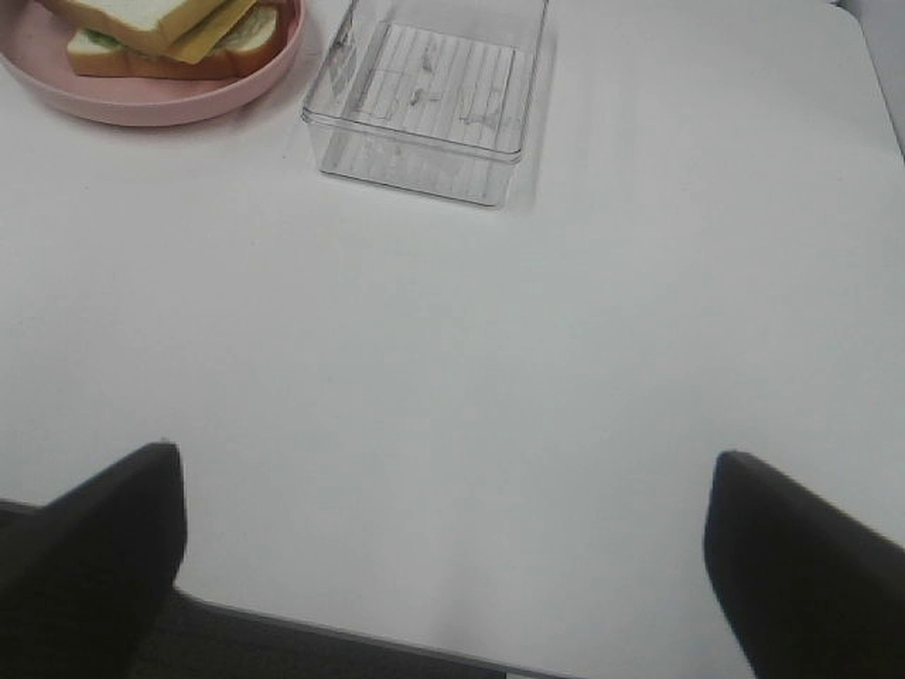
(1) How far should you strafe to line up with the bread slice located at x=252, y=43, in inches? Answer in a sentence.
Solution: The left/right displacement of the bread slice located at x=252, y=43 relative to the tool tip is 4.9 inches left.
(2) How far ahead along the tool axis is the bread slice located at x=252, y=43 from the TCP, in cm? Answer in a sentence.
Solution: The forward distance from the fingertips along the tool axis to the bread slice located at x=252, y=43 is 41.1 centimeters.
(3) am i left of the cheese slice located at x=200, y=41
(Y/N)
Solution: N
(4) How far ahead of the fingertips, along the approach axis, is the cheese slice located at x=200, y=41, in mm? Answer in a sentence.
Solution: Along the tool axis, the cheese slice located at x=200, y=41 sits beyond the tool tip by 398 millimeters.
